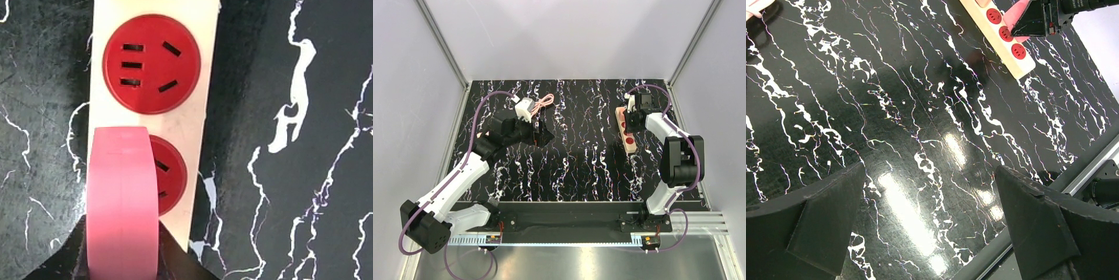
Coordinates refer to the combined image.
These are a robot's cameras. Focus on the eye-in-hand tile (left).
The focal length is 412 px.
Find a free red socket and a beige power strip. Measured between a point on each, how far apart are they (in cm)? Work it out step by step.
Free red socket: at (152, 64), depth ≈ 15.3 cm
Beige power strip: at (202, 22), depth ≈ 14.9 cm
Gap in the image plane ≈ 2.3 cm
Depth gap = 15.3 − 14.9 = 0.4 cm
Straight-line distance = √(gap in the image plane² + depth gap²) = √(2.3² + 0.4²) = 2.3 cm
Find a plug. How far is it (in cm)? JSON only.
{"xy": [121, 232], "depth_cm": 9.7}
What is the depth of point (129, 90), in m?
0.156
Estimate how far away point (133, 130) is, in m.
0.124
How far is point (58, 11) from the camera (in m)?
0.176
